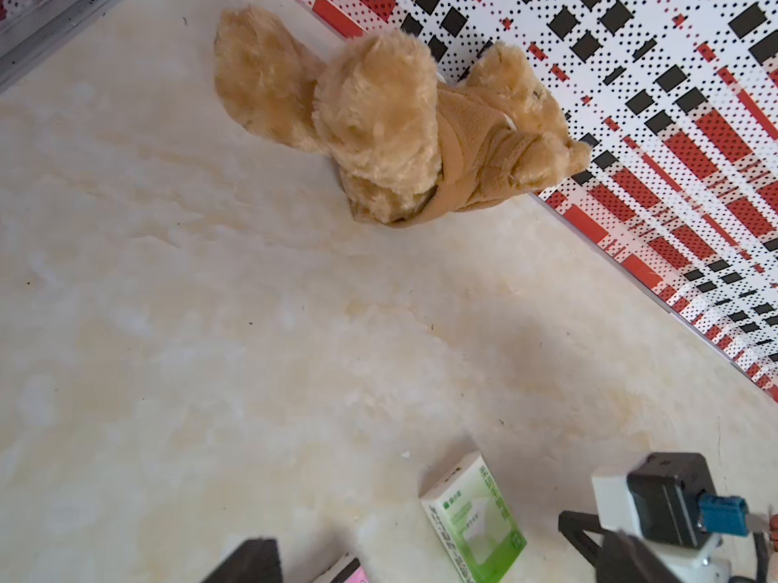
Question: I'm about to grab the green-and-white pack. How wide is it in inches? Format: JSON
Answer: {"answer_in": 2.2}

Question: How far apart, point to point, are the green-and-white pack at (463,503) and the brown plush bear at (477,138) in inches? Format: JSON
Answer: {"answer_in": 9.8}

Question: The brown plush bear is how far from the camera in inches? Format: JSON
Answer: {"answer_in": 13.0}

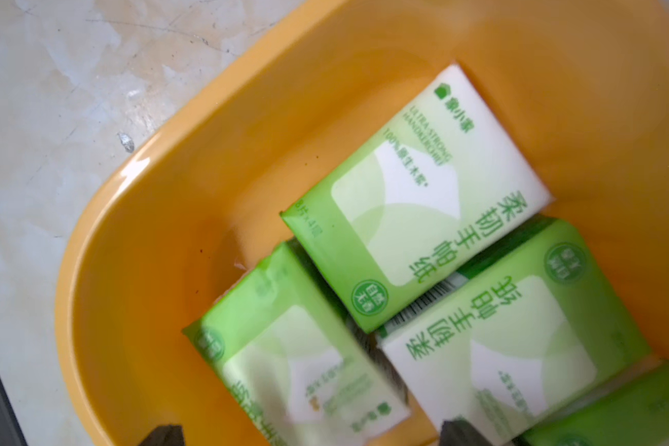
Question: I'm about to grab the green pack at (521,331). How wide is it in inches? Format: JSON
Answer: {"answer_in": 2.8}

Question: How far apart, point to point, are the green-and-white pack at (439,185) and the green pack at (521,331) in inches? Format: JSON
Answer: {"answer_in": 2.1}

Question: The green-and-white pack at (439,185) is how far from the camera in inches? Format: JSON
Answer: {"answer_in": 4.3}

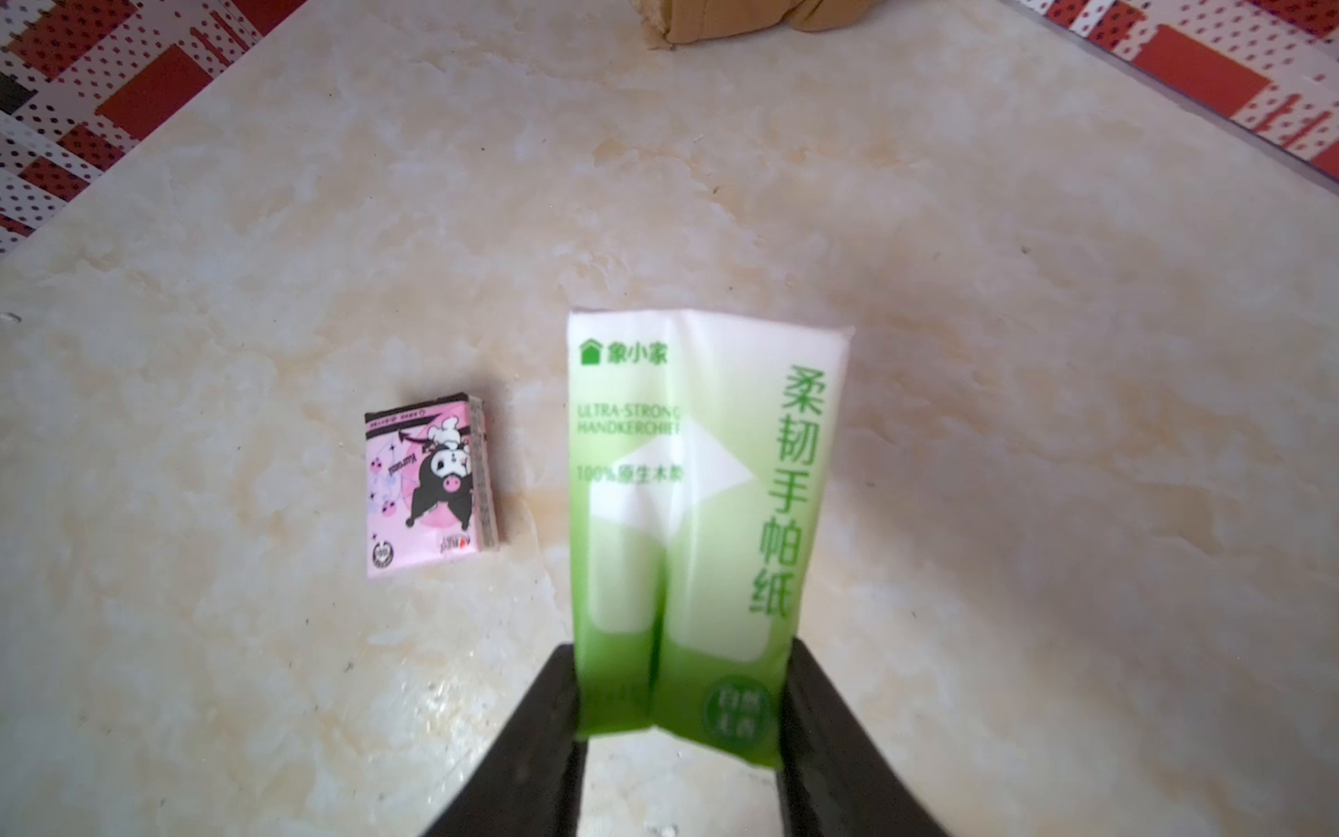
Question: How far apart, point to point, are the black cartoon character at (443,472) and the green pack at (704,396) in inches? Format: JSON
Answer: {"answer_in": 6.9}

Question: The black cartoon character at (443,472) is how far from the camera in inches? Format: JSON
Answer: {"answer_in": 8.7}

